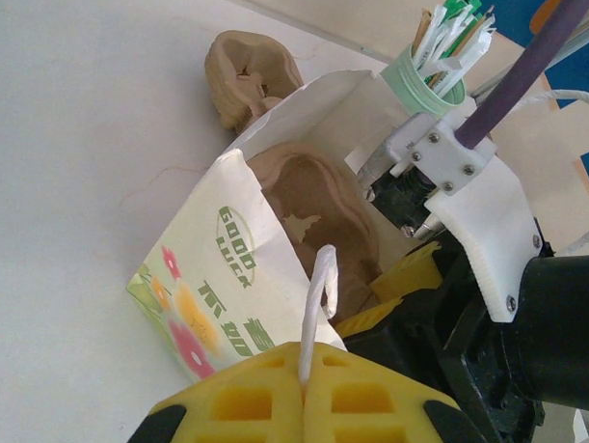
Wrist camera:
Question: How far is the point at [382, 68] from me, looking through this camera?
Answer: approx. 71.4 centimeters

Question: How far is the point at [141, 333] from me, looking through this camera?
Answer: approx. 34.2 centimeters

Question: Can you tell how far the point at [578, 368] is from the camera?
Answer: approx. 12.4 centimeters

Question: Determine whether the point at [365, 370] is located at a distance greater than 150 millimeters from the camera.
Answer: no

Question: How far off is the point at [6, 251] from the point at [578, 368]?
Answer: approx. 38.2 centimeters

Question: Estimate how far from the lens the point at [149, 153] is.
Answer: approx. 40.7 centimeters

